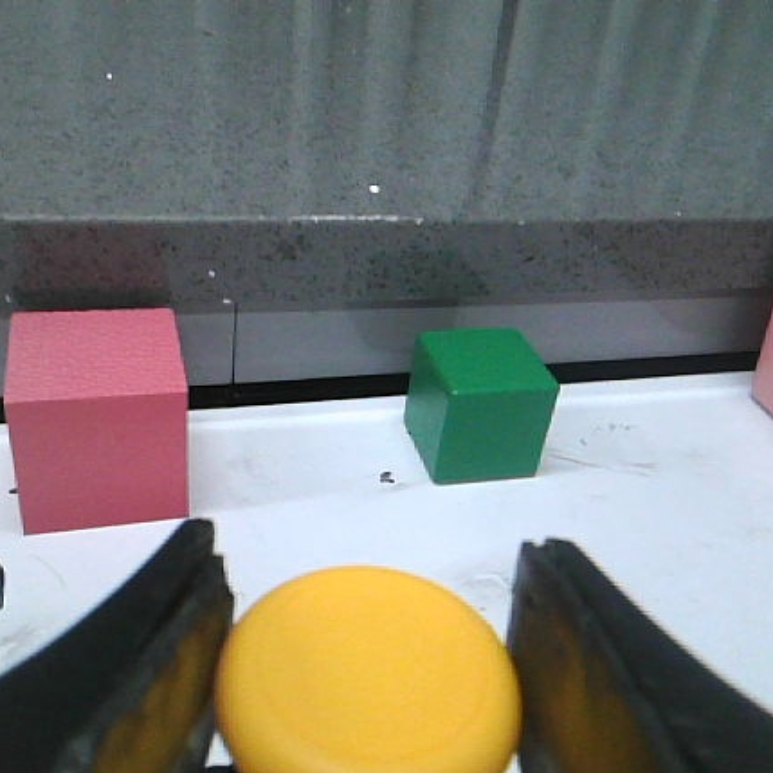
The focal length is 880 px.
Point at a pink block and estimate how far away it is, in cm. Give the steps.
Position in the image: (94, 379)
Endpoints: (92, 312), (99, 525)
Size in pixels = √((99 - 92)² + (525 - 312)²) = 213 px
True size ≈ 8.1 cm
Distance = focal length · true size / size in pixels = 880 · 8.1 / 213 = 33.5 cm
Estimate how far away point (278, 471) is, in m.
0.38
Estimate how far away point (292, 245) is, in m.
0.37
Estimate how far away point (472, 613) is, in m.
0.12
